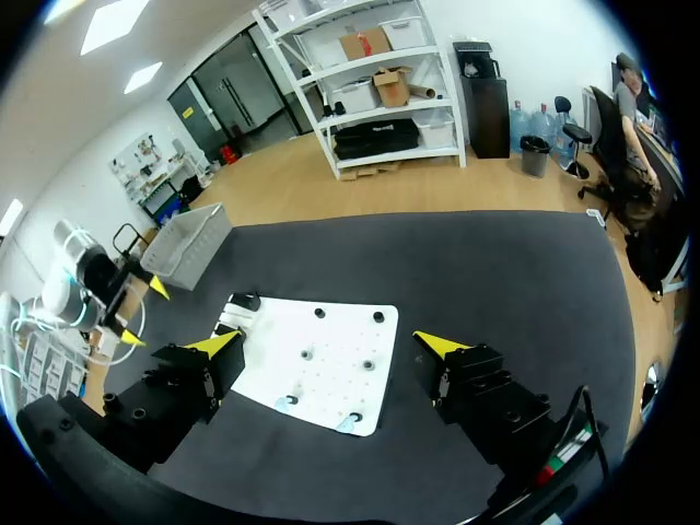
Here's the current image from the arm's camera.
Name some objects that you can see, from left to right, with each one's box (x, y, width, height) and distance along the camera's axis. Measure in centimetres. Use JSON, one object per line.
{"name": "white plastic bin", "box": [141, 203, 92, 88], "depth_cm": 64.1}
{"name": "white pegboard plate", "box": [219, 298, 179, 138], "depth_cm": 25.8}
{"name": "white metal shelf", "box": [318, 96, 134, 32], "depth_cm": 132.8}
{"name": "white plastic bin", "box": [332, 77, 49, 37], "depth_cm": 138.1}
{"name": "black bag", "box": [335, 119, 84, 41], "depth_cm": 179.2}
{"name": "white metal shelf", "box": [337, 145, 123, 25], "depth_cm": 167.3}
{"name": "cardboard box", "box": [373, 67, 38, 40], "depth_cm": 121.2}
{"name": "white plastic bin", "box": [412, 108, 43, 41], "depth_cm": 145.2}
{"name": "black cabinet", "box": [462, 75, 48, 84], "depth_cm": 124.3}

